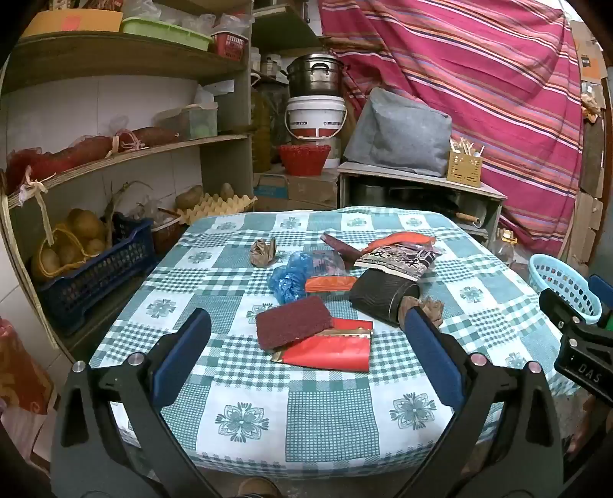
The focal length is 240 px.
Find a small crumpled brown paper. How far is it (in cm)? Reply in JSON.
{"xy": [262, 251], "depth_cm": 38.9}
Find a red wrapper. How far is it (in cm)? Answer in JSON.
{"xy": [333, 347], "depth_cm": 22.2}
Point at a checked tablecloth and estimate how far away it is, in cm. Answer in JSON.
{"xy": [325, 429], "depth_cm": 15.7}
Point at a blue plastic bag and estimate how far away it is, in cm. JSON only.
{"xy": [289, 278], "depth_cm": 30.7}
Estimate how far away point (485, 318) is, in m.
0.26
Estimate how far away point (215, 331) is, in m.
0.26
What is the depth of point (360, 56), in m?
0.98
